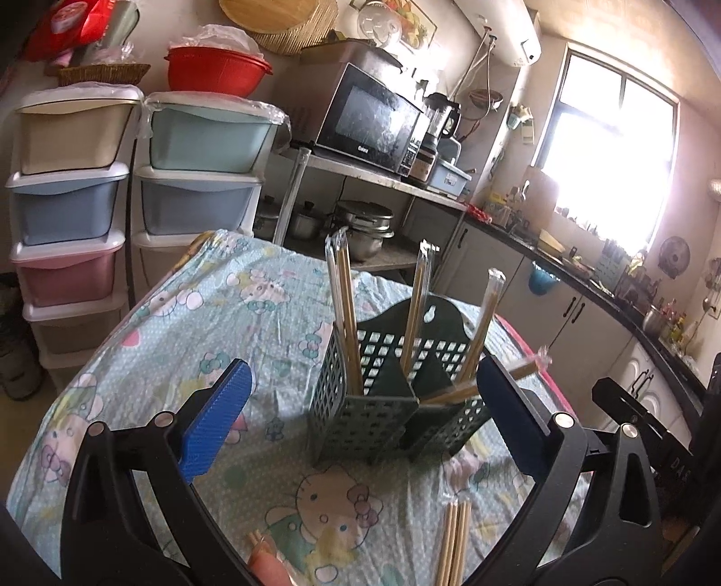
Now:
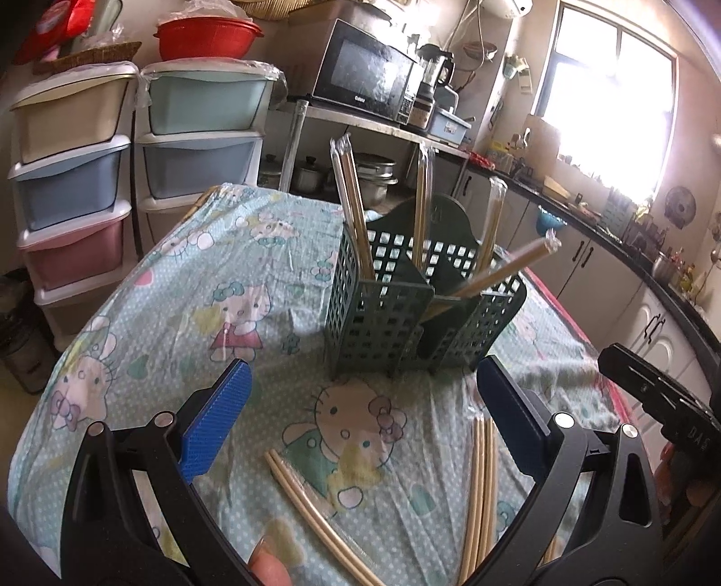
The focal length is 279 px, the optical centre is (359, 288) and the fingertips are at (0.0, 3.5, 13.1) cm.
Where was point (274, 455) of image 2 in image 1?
[257, 535]
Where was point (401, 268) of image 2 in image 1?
[388, 371]
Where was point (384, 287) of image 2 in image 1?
[369, 400]
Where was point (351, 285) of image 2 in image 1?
[338, 388]
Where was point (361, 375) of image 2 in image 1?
[342, 463]
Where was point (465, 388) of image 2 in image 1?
[442, 475]
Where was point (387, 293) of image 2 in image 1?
[372, 404]
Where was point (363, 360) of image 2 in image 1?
[345, 451]
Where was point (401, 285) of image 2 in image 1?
[386, 399]
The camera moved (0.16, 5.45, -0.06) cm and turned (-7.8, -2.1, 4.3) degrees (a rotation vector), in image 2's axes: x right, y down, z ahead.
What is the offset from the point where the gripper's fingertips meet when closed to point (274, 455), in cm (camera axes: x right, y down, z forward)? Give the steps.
In image 1: (257, 535)
Lens distortion: too large to triangulate
Estimated depth ~ 16.6 cm
Right of the camera ~ -6.0 cm
Down from the camera ~ 11.9 cm
Offset = (right, down, depth) - fingertips = (-6.0, 11.9, 16.6) - (0.0, 3.5, 13.1) = (-6.0, 8.4, 3.5) cm
Would closing now pinch that exact spot? no
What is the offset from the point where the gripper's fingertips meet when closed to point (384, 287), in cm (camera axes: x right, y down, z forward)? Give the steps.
In image 1: (369, 400)
Lens distortion: too large to triangulate
Estimated depth ~ 19.8 cm
Right of the camera = (x - centre x) * depth / focal length = (384 - 359) * 19.8 / 279 = 1.8 cm
Down from the camera = (y - centre y) * depth / focal length = (287 - 288) * 19.8 / 279 = -0.1 cm
Offset = (right, down, depth) - fingertips = (1.8, -0.1, 19.8) - (0.0, 3.5, 13.1) = (1.8, -3.6, 6.7) cm
Would closing now pinch that exact spot? no
